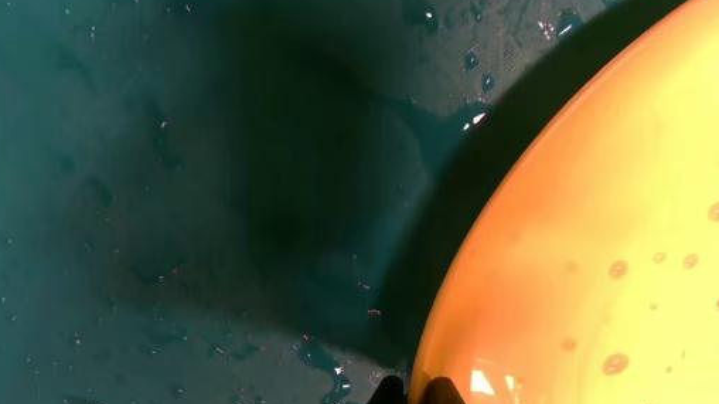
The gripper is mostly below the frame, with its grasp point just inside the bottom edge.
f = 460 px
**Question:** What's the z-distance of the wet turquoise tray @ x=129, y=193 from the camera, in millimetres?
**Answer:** 90 mm

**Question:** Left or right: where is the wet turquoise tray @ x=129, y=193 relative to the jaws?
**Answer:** left

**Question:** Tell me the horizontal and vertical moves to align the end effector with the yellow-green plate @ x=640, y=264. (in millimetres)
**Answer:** right 48 mm; up 25 mm

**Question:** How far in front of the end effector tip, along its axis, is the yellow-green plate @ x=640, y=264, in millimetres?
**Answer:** 14 mm

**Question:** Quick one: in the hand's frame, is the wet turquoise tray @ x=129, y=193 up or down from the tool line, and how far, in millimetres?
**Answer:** up 40 mm

